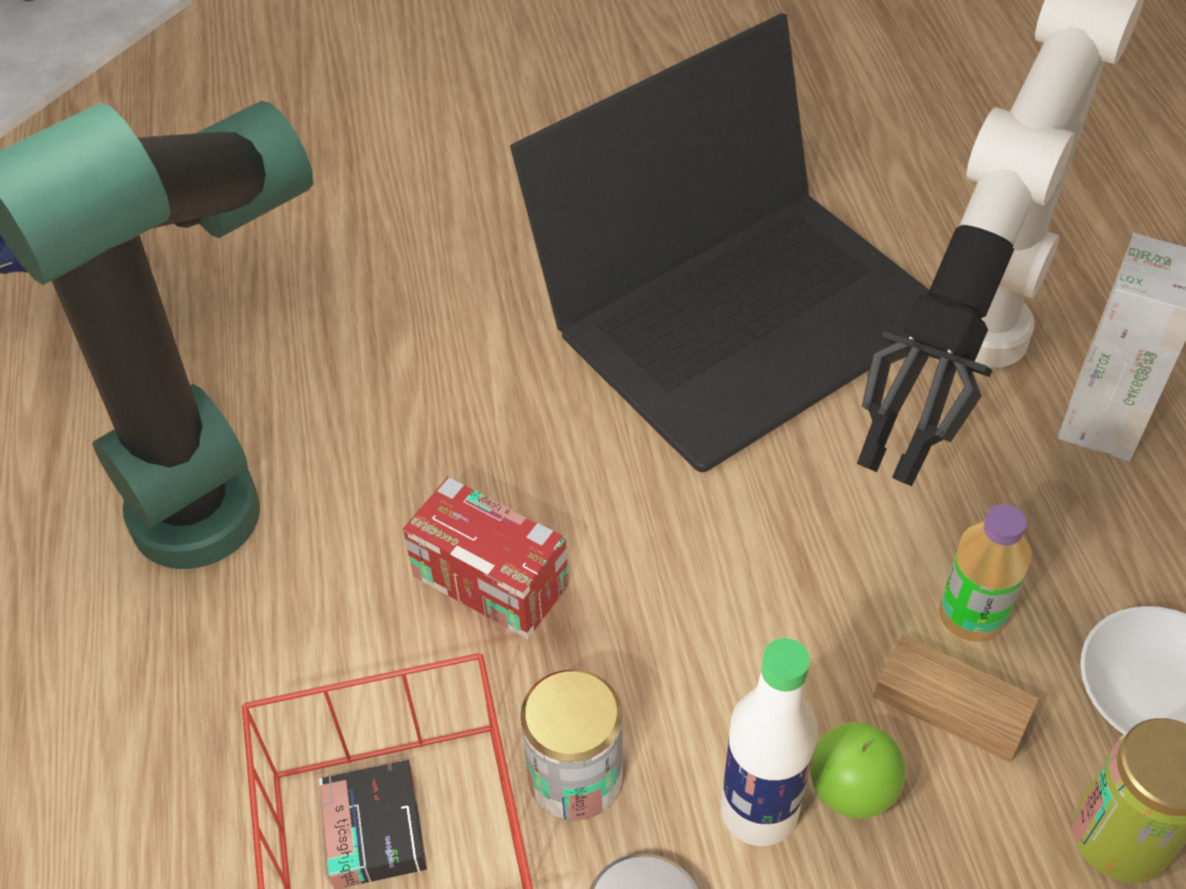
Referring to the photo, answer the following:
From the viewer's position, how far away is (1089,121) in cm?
158.1

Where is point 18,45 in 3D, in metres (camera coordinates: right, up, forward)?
(-0.693, 0.481, 1.686)

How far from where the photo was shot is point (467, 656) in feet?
3.373

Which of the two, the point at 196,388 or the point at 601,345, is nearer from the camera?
the point at 196,388

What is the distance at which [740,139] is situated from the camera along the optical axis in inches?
55.49

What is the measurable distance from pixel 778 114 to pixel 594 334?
30.0cm

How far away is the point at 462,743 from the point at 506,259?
552mm

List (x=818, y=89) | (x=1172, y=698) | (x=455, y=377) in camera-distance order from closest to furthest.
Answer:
1. (x=1172, y=698)
2. (x=455, y=377)
3. (x=818, y=89)

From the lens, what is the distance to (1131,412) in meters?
1.234

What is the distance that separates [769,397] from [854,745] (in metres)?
0.390

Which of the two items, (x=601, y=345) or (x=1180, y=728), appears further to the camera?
(x=601, y=345)

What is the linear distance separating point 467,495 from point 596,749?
10.85 inches

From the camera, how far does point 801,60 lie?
1660 millimetres

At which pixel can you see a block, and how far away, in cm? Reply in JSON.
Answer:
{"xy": [956, 697], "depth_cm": 110.4}

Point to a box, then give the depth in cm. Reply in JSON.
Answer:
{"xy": [1131, 350], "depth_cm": 118.3}

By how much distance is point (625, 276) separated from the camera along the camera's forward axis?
139.5 centimetres

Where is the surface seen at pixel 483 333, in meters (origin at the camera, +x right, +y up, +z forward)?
(-0.109, 0.111, 1.394)

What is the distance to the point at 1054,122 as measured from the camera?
1109mm

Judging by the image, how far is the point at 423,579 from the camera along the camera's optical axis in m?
1.207
